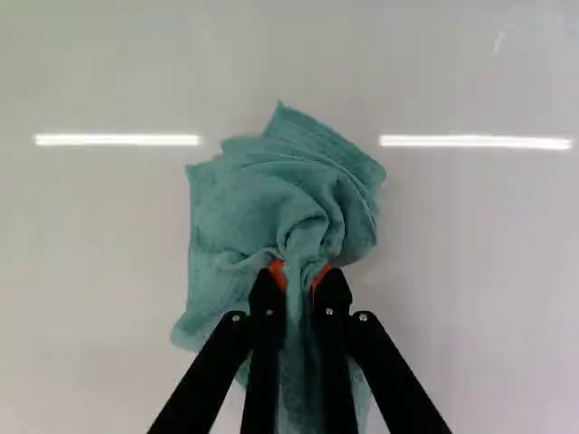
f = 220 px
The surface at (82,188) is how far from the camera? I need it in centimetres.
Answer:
Maybe 21.5 cm.
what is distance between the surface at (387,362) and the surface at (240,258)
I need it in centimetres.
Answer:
It's about 10.9 cm.
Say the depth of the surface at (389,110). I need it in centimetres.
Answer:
The depth is 20.8 cm.
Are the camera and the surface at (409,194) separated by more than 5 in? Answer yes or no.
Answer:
yes
